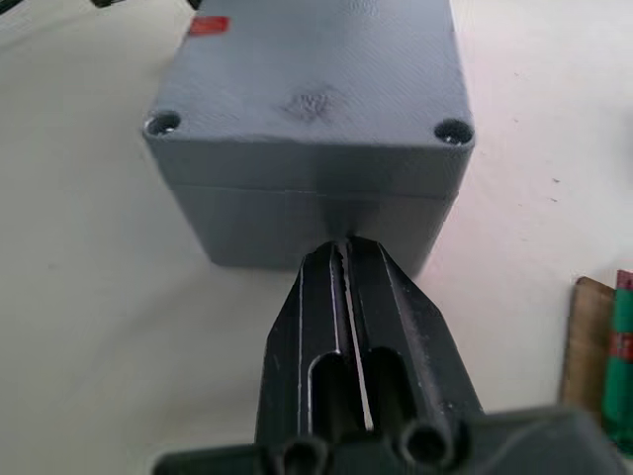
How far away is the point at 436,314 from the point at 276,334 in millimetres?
31

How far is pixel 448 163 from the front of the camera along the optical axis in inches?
2.92

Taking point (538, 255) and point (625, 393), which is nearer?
point (625, 393)

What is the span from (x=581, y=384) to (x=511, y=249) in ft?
0.145

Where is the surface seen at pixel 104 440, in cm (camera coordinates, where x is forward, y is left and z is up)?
(9.1, 5.0, -4.8)

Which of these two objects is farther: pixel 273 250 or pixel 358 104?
pixel 273 250

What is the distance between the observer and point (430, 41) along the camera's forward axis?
92 mm

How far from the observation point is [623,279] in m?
0.112

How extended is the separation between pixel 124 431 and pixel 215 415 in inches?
0.85

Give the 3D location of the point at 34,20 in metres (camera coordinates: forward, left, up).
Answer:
(0.183, 0.133, 0.104)

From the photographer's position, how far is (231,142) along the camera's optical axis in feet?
0.242

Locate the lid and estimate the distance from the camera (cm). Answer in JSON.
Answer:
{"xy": [312, 83], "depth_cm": 8.3}

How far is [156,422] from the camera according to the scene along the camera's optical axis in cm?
9.4

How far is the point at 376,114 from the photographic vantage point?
77 millimetres

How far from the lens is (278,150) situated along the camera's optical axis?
0.246 ft

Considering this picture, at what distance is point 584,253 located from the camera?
130mm

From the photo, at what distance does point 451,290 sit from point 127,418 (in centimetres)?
9.5

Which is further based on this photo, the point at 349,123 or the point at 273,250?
the point at 273,250
